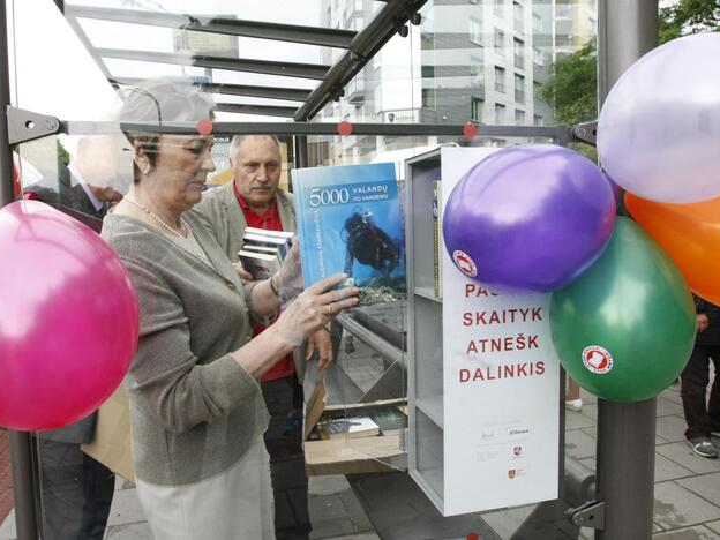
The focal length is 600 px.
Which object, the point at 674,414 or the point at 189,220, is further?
the point at 674,414

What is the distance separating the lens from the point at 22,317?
1.01 meters

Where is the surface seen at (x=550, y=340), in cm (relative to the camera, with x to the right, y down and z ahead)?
(52, 19, 166)

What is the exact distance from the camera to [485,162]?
54.3 inches

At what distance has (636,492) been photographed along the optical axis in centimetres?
176

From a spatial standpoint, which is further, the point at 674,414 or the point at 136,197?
the point at 674,414

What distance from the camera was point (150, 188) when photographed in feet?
4.84

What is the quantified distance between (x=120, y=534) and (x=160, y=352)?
2.29 ft

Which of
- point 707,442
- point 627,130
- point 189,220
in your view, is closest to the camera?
point 627,130

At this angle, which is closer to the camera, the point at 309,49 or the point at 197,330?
the point at 197,330

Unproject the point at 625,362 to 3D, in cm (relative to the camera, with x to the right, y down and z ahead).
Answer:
(60, 21, 137)

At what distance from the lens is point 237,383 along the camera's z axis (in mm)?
1380

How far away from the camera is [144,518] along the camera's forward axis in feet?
5.27

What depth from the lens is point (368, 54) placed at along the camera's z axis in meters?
3.16

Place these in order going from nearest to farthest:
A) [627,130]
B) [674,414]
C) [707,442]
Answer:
[627,130]
[707,442]
[674,414]

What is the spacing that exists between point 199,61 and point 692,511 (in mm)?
3471

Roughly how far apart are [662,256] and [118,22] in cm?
166

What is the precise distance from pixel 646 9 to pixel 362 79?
1478 millimetres

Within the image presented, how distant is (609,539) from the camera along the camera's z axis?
1796mm

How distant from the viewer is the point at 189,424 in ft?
4.58

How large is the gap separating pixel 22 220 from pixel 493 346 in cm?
115

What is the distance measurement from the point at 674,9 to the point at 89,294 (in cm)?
1545

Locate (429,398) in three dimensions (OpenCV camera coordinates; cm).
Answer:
(21, 38, 180)
